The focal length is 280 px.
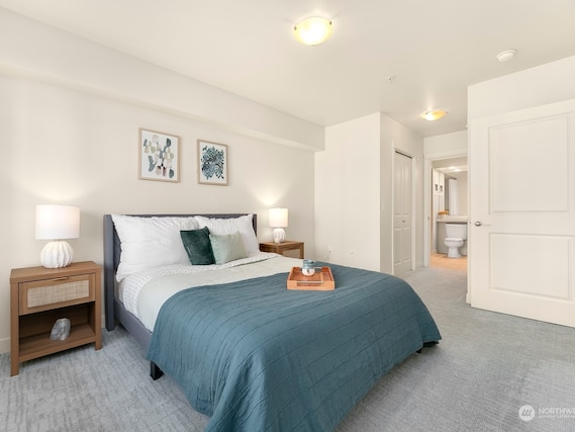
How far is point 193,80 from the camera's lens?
3.02 meters

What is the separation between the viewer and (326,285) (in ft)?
6.08

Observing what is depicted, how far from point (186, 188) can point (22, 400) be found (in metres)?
2.21

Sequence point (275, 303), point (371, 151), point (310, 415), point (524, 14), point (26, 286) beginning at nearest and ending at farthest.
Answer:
point (310, 415) < point (275, 303) < point (26, 286) < point (524, 14) < point (371, 151)

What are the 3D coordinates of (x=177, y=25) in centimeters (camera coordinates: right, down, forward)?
(-89, -152, 218)

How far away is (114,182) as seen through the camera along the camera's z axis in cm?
268

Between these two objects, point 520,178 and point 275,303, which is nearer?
point 275,303

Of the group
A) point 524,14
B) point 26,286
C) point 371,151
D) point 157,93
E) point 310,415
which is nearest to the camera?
point 310,415

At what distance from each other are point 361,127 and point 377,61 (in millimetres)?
1618

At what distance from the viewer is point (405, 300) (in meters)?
2.07

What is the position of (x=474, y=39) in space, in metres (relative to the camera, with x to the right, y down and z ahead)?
(1.60, -1.51, 2.46)

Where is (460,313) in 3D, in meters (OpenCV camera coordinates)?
(1.84, 1.04, 3.05)

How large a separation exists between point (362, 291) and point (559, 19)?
2615mm

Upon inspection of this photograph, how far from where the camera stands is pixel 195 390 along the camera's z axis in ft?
4.36

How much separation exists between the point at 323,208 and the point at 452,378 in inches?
130

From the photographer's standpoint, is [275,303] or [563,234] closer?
[275,303]

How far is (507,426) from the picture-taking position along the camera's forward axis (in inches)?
58.1

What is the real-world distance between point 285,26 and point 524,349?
3189 mm

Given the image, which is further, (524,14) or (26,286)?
(524,14)

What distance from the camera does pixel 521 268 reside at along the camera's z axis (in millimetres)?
2957

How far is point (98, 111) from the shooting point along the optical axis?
2551mm

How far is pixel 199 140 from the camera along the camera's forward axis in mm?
3315

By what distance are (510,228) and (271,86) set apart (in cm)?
302
